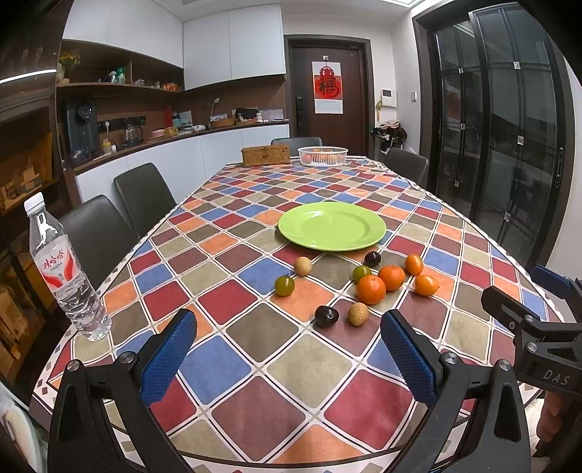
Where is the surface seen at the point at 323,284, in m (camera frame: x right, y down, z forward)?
(0.051, 0.054, 0.321)

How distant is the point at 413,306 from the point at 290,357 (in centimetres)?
17.9

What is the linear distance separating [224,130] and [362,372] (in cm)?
227.6

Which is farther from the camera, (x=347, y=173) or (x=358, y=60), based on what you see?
(x=358, y=60)

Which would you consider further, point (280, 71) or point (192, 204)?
point (280, 71)

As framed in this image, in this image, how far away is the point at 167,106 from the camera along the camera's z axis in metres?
1.82

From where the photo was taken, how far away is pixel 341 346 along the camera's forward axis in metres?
0.23

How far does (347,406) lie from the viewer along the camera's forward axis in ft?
0.55

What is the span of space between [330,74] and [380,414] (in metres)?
2.87

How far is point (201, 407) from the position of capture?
0.17 m

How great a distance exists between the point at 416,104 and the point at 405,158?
55.09 inches

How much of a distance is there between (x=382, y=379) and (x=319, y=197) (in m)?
0.54

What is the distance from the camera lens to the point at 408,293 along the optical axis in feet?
0.94

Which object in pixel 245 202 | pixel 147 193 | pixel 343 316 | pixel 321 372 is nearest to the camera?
pixel 321 372

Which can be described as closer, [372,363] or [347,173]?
[372,363]

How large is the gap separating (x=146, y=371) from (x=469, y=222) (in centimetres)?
68.7

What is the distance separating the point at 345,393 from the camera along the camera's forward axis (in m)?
0.18

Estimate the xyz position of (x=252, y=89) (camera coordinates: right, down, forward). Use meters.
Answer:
(-0.385, -1.684, 1.938)

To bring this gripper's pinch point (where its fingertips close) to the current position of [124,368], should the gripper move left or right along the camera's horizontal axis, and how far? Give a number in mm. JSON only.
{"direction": "left", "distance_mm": 60}

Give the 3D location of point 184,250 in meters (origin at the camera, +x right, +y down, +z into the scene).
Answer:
(-0.216, 0.006, 0.430)

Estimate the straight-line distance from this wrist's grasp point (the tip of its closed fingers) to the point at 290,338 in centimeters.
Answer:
13.3

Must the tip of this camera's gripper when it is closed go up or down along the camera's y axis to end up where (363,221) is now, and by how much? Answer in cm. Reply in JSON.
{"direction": "up", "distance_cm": 9.2}

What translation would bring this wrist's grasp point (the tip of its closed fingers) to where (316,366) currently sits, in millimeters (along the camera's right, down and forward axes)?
(29, 89, 79)

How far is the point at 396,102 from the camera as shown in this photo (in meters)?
1.96

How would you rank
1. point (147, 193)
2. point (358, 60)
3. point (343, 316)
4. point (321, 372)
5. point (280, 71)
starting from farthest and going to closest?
point (358, 60), point (280, 71), point (147, 193), point (343, 316), point (321, 372)

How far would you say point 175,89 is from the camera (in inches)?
63.96

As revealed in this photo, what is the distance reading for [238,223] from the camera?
1.708ft
